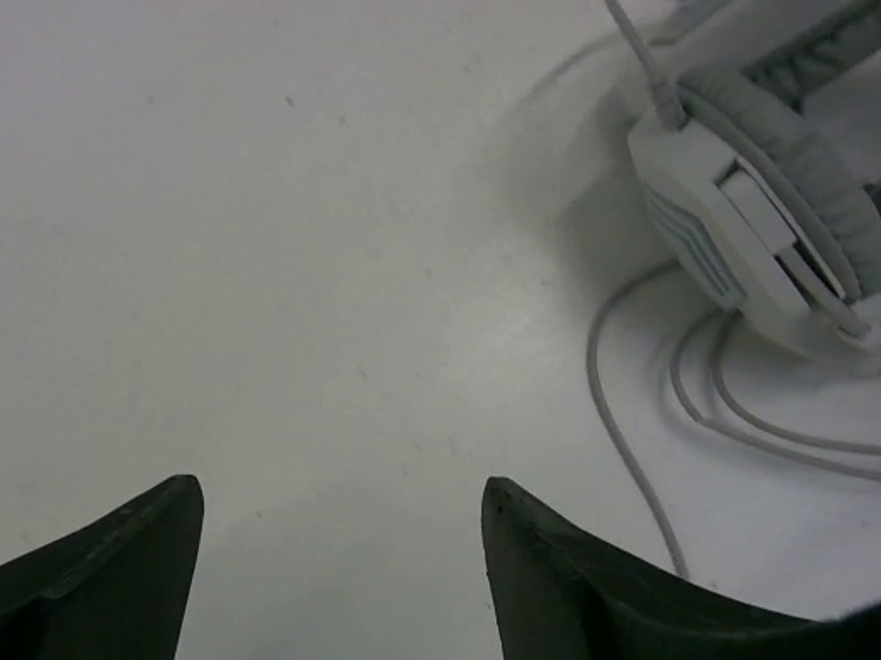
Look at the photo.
**Question:** Is a small leftward camera yaw a good way to centre the headphones?
A: yes B: no
**Answer:** B: no

**Question:** When the headphones is dragged toward the photo's centre, which side of it trails, right or left?
A: left B: right
**Answer:** B: right

**Question:** Is more or less of the padded earcup found on the photo's right half than on its left half?
A: less B: more
**Answer:** B: more

**Question:** Scanning the image from left to right, would you reach the padded earcup after or before the gripper?
A: after B: before
**Answer:** A: after

